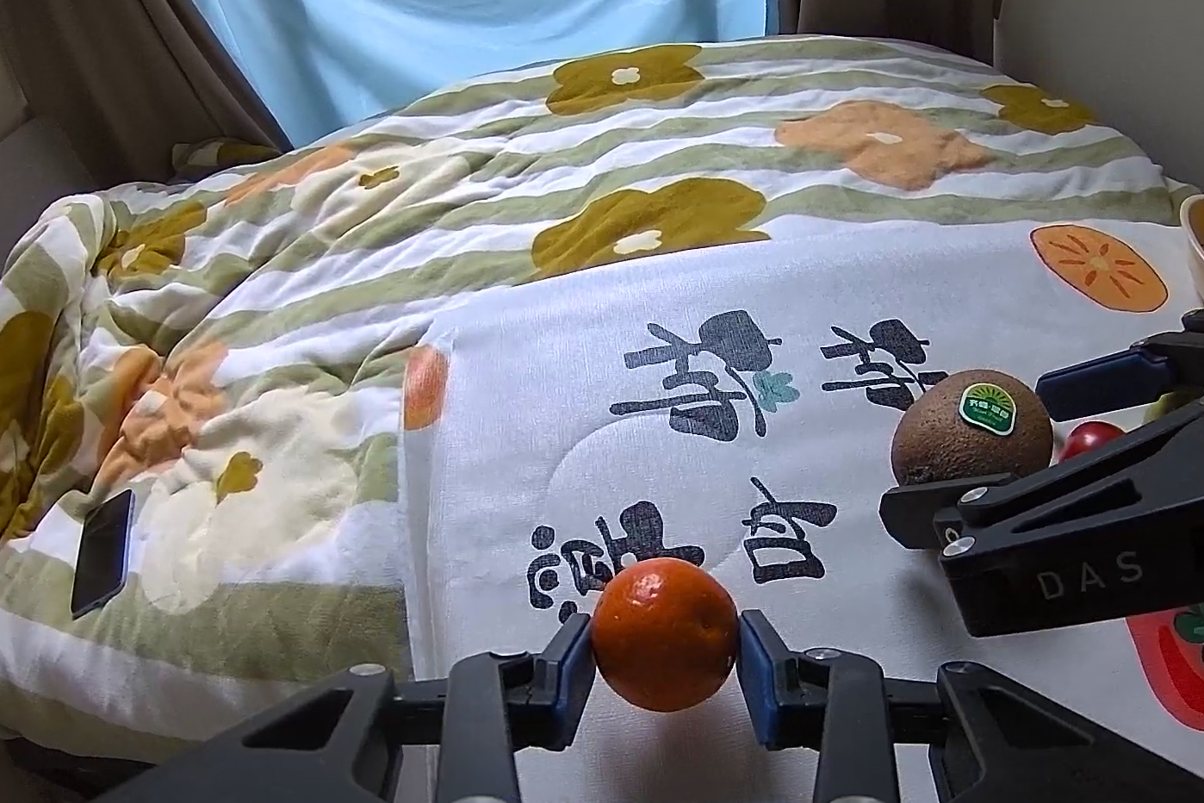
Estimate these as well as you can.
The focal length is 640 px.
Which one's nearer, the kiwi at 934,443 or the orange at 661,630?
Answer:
orange
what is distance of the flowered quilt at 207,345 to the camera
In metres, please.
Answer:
0.631
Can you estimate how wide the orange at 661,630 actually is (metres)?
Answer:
0.032
